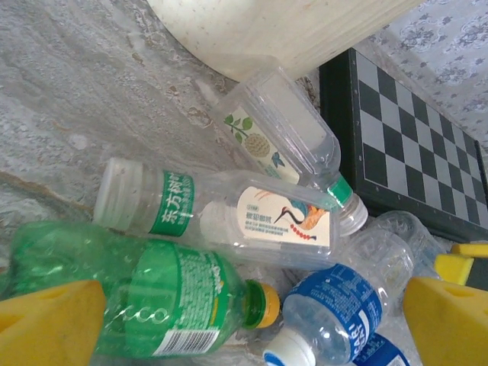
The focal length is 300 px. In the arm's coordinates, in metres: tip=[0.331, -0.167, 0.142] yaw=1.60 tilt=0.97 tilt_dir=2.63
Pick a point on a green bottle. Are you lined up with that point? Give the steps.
Green bottle: at (168, 306)
Going straight down, the gripper lands at: (170, 293)
Offset right in the image ≈ 0.000 m
Offset up in the image ≈ -0.005 m
Image right, in the arm's axes = (cos(yaw), sin(yaw)) = (cos(1.60), sin(1.60)) = (-0.029, 1.000)
Image up, in the arm's axes = (-sin(yaw), cos(yaw)) = (-1.000, -0.029)
Move = offset right × image right + offset up × image up = 0.000 × (-0.029, 1.000) + (-0.005) × (-1.000, -0.029) = (0.005, 0.000) m
Goal = tip + move = (0.331, -0.167) + (0.005, 0.000) = (0.336, -0.167) m
Distance to move = √(0.005² + 0.000²) = 0.005 m
Lined up (within 0.02 m)? 0.005 < 0.02, so yes
